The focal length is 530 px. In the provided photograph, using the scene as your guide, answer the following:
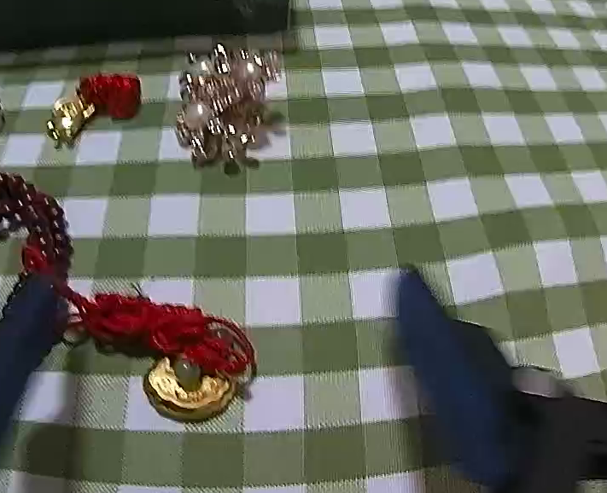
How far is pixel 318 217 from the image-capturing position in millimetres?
156

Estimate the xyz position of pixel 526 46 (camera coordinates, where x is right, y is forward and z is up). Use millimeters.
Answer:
(103, 207, 83)

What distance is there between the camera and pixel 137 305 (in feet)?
0.41

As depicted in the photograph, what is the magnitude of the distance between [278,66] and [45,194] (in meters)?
0.10

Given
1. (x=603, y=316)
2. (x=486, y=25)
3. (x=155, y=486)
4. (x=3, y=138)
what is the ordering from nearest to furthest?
(x=155, y=486), (x=603, y=316), (x=3, y=138), (x=486, y=25)

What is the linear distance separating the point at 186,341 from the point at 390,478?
0.197ft

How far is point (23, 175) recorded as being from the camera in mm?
156

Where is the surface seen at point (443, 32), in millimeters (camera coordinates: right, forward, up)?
(63, 208, 89)

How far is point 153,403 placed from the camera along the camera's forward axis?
0.398ft

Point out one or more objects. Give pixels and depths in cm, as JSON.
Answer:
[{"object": "gold coin", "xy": [189, 399], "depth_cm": 11.9}, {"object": "red-and-gold charm", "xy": [99, 100], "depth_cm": 16.8}]

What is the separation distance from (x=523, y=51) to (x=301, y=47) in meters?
0.10

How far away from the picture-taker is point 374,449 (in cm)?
12.1

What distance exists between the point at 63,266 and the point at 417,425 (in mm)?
104

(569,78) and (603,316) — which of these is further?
(569,78)

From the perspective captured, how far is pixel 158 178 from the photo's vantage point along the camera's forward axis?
15.9cm

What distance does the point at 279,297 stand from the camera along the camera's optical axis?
0.465ft

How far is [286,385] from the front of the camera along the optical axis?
0.422 ft
